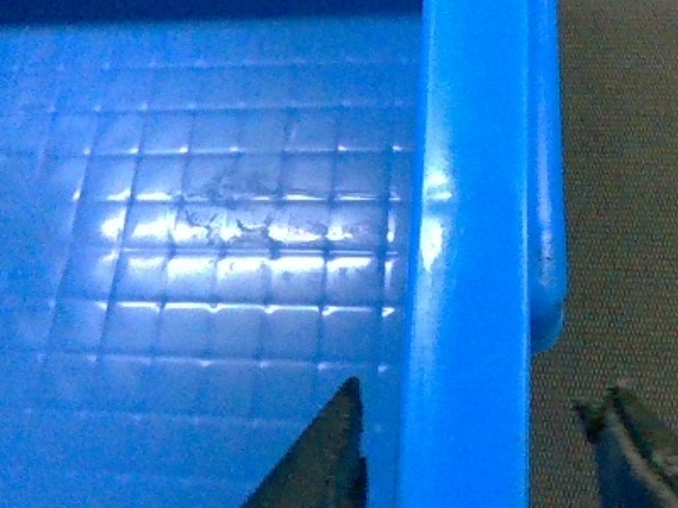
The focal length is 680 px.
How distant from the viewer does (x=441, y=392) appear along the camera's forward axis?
7.7cm

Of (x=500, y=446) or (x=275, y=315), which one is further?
(x=275, y=315)

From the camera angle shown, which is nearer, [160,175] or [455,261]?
[455,261]

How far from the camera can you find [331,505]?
7.3 cm

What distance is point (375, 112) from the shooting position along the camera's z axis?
0.871ft

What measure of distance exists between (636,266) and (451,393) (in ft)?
0.626

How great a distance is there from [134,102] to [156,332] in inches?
3.97

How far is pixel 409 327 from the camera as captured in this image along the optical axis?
0.079 meters

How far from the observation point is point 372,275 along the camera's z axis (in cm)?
24.5

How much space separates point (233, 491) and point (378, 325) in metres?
0.075

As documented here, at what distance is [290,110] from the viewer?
274mm

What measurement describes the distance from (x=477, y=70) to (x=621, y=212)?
0.616 feet

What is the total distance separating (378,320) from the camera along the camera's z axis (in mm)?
240

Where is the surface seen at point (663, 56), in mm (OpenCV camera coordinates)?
(135, -83, 268)

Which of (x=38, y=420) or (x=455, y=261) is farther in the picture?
(x=38, y=420)

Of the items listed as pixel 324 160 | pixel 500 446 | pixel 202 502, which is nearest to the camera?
pixel 500 446

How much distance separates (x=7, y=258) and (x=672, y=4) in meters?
0.293

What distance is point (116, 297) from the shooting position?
26.2 centimetres

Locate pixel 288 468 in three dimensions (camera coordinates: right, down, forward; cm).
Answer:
(-0.5, 2.4, 7.8)

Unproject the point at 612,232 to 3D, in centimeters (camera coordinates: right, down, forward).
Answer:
(10.4, -0.8, 24.7)

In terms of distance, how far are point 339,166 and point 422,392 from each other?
7.51 inches

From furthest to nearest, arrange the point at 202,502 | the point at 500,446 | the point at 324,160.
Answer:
the point at 324,160 > the point at 202,502 > the point at 500,446

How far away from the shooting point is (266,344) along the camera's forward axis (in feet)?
0.803
